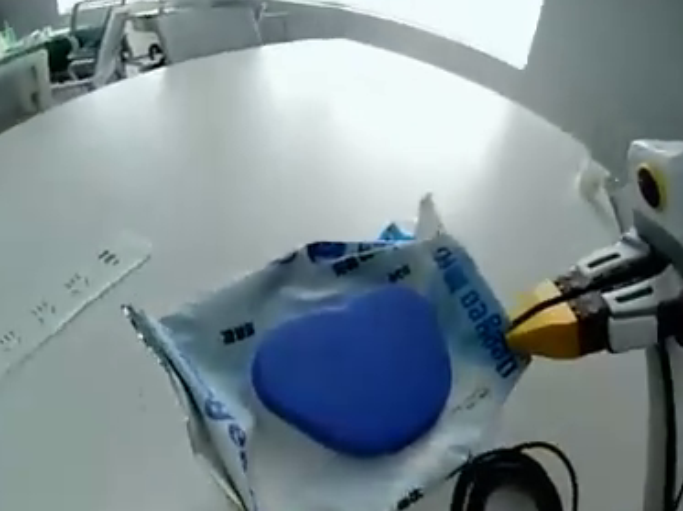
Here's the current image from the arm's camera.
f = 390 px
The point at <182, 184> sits 44.4 cm from the camera.
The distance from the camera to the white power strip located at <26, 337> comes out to 25.6 cm.
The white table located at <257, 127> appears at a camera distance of 58.4 cm.
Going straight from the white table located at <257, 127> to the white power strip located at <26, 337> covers 44.8 cm.
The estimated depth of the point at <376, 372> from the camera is 15.7 cm.
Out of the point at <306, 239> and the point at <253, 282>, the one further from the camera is the point at <306, 239>.
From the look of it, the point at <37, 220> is 37.5 cm from the camera.
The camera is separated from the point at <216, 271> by 34.3 cm.
